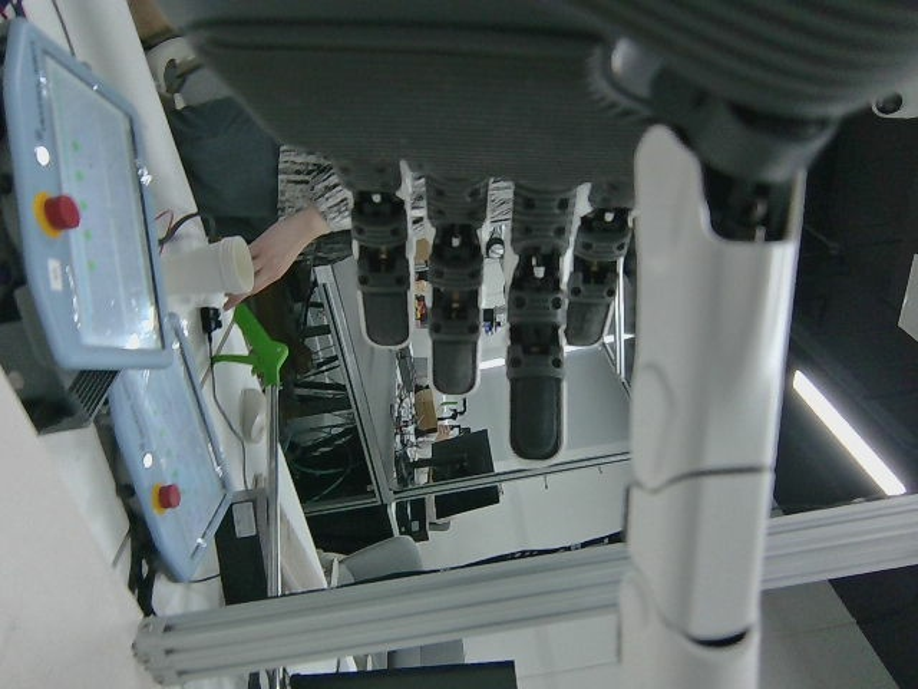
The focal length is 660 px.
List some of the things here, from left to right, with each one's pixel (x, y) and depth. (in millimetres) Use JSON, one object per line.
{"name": "white cup", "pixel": [225, 266], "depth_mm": 919}
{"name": "white cup", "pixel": [253, 401], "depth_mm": 1203}
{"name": "green plastic clamp", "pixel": [266, 358], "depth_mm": 1115}
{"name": "aluminum profile beam", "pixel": [852, 538], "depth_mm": 584}

